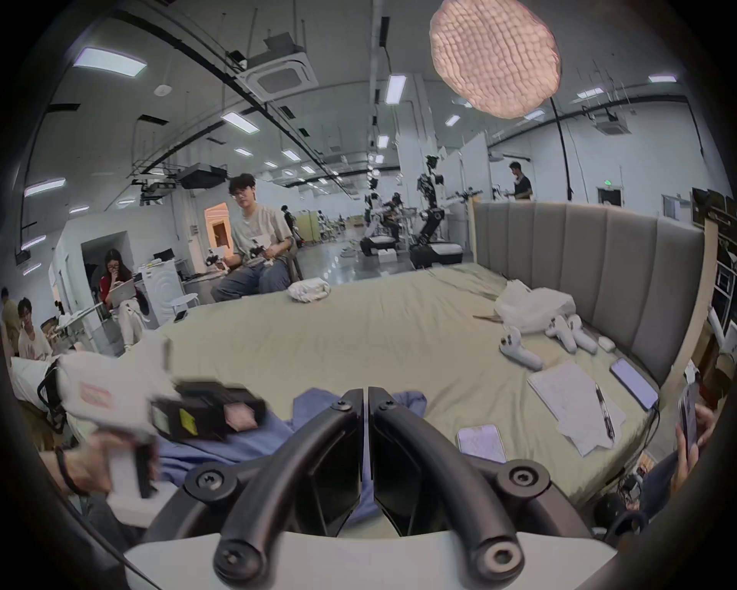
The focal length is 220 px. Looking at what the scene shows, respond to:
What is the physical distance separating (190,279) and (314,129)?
6.421 meters

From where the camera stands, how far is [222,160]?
17.388 feet

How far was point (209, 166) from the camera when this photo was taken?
473.8 centimetres

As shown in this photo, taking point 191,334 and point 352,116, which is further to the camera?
point 352,116

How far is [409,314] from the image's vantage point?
2.343 ft

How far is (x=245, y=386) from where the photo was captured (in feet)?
1.483

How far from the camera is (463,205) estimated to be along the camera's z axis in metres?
3.267

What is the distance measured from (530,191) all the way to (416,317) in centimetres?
405.1

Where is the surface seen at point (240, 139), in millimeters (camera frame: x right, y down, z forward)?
(-4164, -5035, 5052)

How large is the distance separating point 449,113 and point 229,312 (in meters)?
7.933

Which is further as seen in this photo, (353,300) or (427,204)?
(427,204)

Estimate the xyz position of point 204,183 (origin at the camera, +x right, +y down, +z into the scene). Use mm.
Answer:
(-5331, -3626, 5154)

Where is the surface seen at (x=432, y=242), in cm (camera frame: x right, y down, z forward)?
(85.9, -72.2, 282.0)

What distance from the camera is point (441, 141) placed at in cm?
569.9

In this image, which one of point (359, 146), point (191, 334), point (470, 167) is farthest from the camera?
point (359, 146)

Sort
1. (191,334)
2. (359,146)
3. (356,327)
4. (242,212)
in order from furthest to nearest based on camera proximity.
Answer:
(359,146) > (242,212) > (191,334) > (356,327)

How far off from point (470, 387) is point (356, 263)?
361.1 cm

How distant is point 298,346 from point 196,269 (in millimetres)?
7718

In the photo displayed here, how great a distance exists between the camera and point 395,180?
21.173 ft

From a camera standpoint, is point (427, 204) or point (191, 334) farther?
point (427, 204)

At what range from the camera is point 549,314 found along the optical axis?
0.468 m

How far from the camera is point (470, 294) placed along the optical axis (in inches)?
30.45

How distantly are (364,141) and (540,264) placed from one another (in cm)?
769.9
